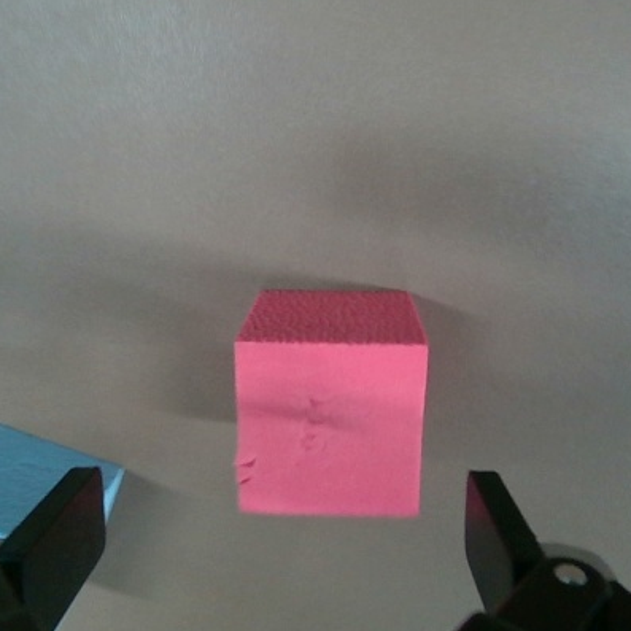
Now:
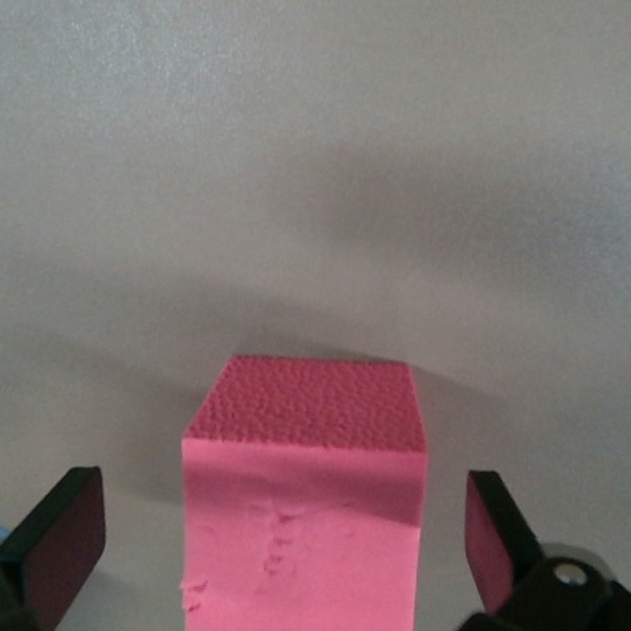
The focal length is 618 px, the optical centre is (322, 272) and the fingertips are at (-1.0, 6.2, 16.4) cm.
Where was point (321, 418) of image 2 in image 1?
[342, 327]
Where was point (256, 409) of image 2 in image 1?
[289, 322]
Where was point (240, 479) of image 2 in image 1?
[281, 372]
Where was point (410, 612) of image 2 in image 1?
[417, 477]
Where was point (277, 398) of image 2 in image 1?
[304, 315]
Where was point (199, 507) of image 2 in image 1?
[248, 397]
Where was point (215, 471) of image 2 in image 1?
[261, 366]
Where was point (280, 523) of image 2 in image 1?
[312, 408]
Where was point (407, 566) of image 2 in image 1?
[414, 439]
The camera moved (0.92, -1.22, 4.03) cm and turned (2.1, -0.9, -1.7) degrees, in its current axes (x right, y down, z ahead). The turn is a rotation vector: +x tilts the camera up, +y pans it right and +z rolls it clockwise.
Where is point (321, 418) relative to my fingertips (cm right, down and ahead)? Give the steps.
Match in image 1: (342, 327)
Lens distortion: small
Without the rotation = (342, 327) rotated by (-2.1, 0.9, 1.7) degrees = (350, 351)
Disparity in y = 351 - 418 = -67 px
Pixels from centre = 351 - 272 = 79 px
Depth = (focal length * move down - pixels from centre * move ahead) / disparity = (618 * (-1.22) - 79 * 4.03) / (-67) = (-753.96 - 318.37) / (-67) = -1072.33 / (-67) = 16.0 cm
Right of the camera = (x - centre x) * depth / focal length = (321 - 322) * 16.0 / 618 = 0.0 cm
Down from the camera = (y - centre y) * depth / focal length = (418 - 272) * 16.0 / 618 = 3.8 cm
From the fingertips = (right, down, depth) - fingertips = (0.0, 3.8, 16.0) - (-1.0, 6.2, 16.4) = (1.0, -2.4, -0.4) cm
If I closed now, would that point be between the fingertips? no
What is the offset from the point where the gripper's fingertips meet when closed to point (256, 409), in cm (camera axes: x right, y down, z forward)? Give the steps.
Match in image 1: (289, 322)
Lens distortion: small
Without the rotation = (289, 322) rotated by (-2.1, 0.9, 1.7) degrees = (297, 344)
Disparity in y = 344 - 409 = -65 px
Pixels from centre = 344 - 272 = 72 px
Depth = (focal length * move down - pixels from centre * move ahead) / disparity = (618 * (-1.22) - 72 * 4.03) / (-65) = (-753.96 - 290.16) / (-65) = -1044.12 / (-65) = 16.1 cm
Right of the camera = (x - centre x) * depth / focal length = (256 - 322) * 16.1 / 618 = -1.7 cm
Down from the camera = (y - centre y) * depth / focal length = (409 - 272) * 16.1 / 618 = 3.6 cm
From the fingertips = (right, down, depth) - fingertips = (-1.7, 3.6, 16.1) - (-1.0, 6.2, 16.4) = (-0.7, -2.6, -0.3) cm
If I closed now, would that point be between the fingertips? no
